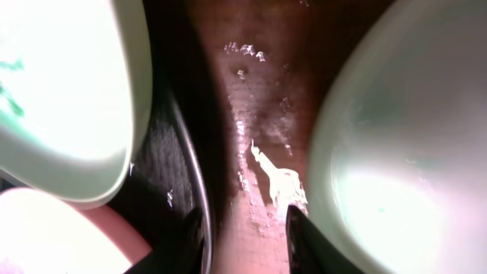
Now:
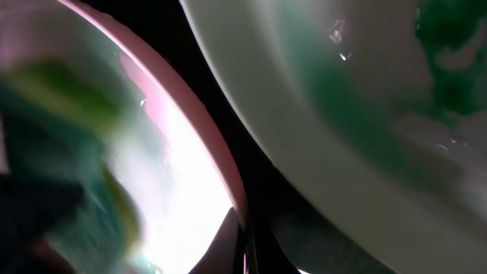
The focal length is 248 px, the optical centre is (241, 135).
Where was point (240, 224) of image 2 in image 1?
on the gripper
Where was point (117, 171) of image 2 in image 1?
out of view
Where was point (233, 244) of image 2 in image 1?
on the gripper
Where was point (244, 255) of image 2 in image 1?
on the gripper
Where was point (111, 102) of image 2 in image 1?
out of view
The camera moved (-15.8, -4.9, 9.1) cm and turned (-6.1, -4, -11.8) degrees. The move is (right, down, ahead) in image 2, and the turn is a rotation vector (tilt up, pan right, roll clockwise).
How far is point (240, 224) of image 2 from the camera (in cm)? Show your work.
In image 1: it moves with the camera, so can't triangulate
Depth: about 7.8 cm
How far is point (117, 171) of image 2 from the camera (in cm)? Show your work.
In image 1: out of view, so can't triangulate
Depth: about 12.0 cm
